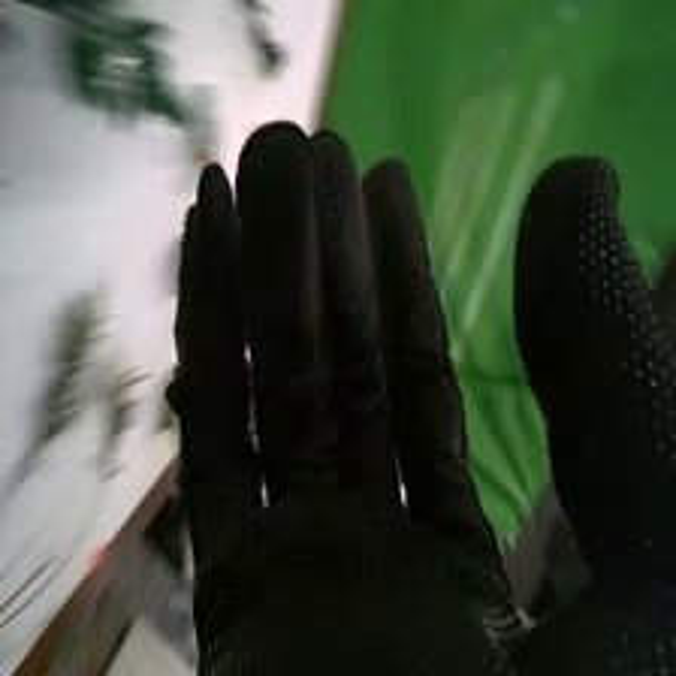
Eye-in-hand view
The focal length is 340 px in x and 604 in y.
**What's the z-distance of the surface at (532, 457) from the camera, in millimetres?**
Roughly 1419 mm from the viewpoint.

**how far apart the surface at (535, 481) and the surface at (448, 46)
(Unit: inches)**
Close to 41.4 in.

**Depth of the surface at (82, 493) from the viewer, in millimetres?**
It's about 226 mm away.

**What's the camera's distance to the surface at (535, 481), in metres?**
That's 1.430 m.

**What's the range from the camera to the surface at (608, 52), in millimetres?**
It's about 1118 mm away.

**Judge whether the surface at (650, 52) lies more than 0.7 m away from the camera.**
yep

